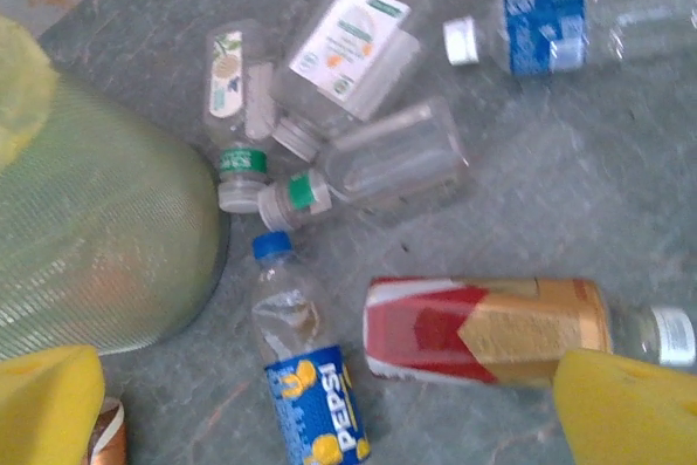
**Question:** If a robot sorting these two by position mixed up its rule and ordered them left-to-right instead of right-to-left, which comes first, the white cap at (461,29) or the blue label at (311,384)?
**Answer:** the blue label

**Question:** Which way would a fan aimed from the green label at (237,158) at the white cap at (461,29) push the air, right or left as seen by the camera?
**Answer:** right

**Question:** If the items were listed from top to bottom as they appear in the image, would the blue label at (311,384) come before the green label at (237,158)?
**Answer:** no

